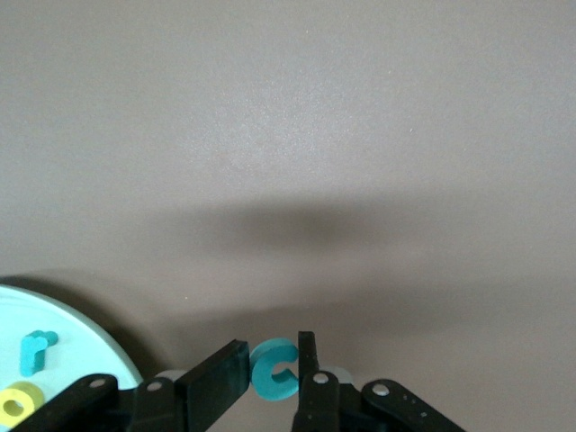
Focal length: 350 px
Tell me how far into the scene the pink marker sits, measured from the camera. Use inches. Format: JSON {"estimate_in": null}
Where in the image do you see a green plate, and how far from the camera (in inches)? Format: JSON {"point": [85, 337], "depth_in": 7.7}
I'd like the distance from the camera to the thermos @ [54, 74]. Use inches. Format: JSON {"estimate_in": null}
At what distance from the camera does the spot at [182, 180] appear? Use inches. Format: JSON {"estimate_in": 7.8}
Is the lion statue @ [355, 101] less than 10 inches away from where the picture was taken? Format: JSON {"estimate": null}
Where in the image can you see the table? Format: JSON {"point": [288, 135]}
